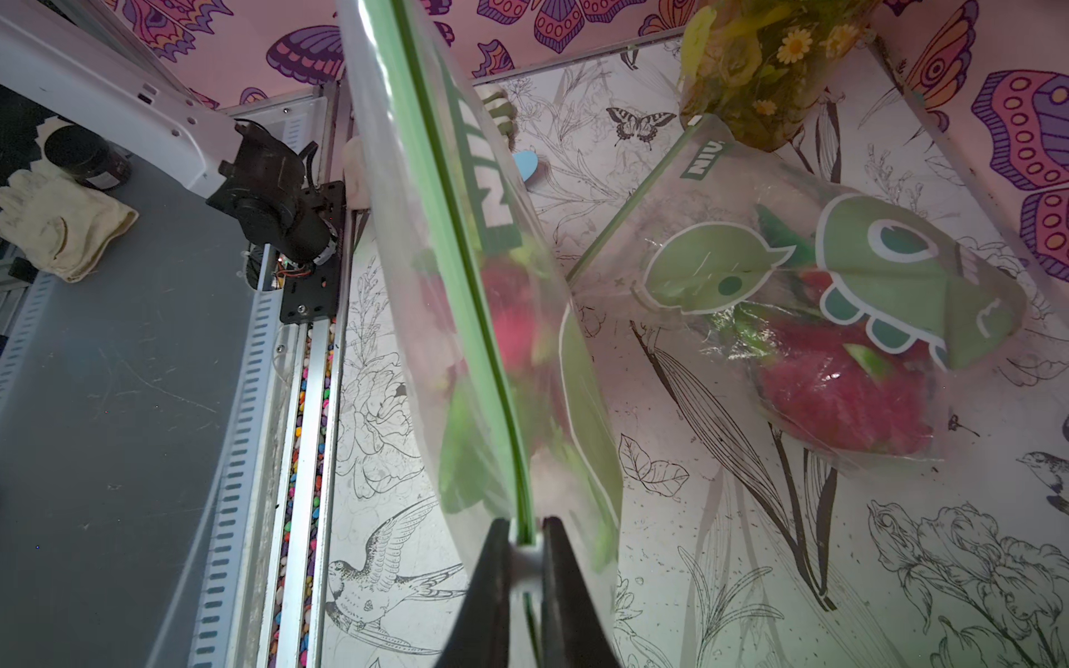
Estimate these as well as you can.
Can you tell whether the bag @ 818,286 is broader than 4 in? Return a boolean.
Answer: True
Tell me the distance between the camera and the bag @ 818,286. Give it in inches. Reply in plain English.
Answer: The bag @ 818,286 appears at a camera distance of 11.2 in.
